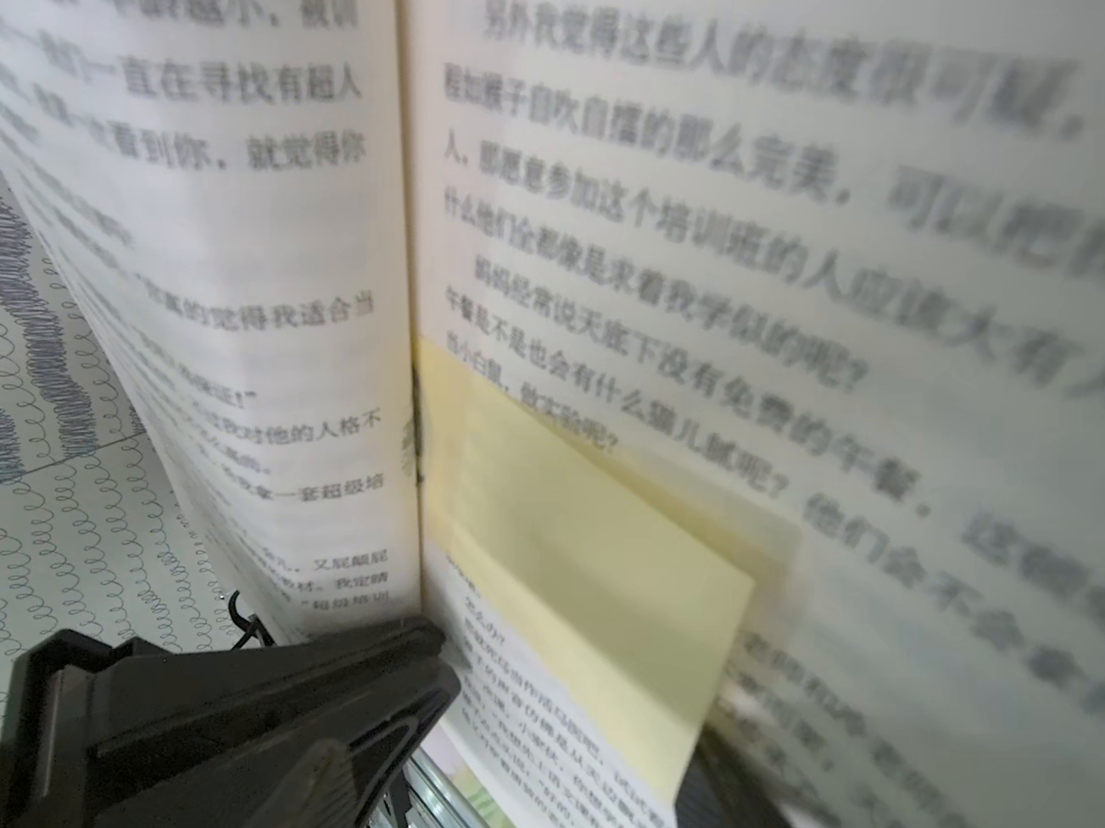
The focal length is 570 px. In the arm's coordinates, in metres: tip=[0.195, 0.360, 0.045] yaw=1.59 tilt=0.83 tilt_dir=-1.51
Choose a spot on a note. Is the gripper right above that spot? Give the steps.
Note: pixel (874, 228)
Where the gripper would land: (594, 690)
Gap right in the image: about 0.026 m
Gap up in the image: about 0.082 m
Image right, in the arm's axes = (cos(yaw), sin(yaw)) = (cos(1.59), sin(1.59)) = (-0.019, 1.000)
Image up, in the arm's axes = (-sin(yaw), cos(yaw)) = (-1.000, -0.019)
Move = gap right * image right + gap up * image up = 0.026 * (-0.019, 1.000) + 0.082 * (-1.000, -0.019) = (-0.082, 0.024) m
Target = tip + move = (0.195, 0.360) + (-0.082, 0.024) = (0.113, 0.384) m
Length of the move = sqrt((-0.082)^2 + 0.024^2) = 0.085 m
Lined up (within 0.02 m)? 0.085 >= 0.02, so no
